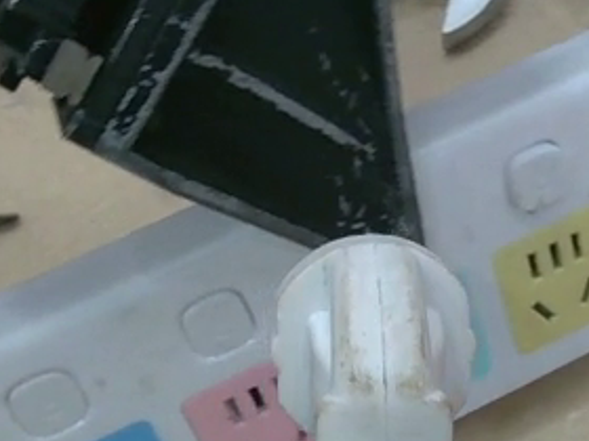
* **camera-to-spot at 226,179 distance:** 17.9 cm
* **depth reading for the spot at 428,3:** 35.8 cm
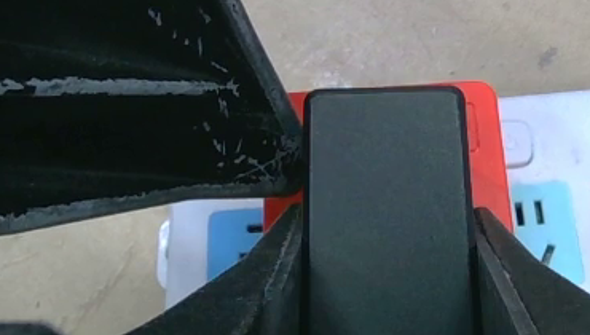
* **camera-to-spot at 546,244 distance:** 21.0 cm
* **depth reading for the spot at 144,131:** 12.9 cm
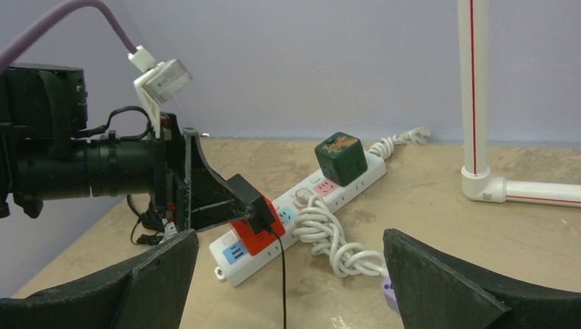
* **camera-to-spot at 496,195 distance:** 39.5 cm
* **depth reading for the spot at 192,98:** 86.2 cm
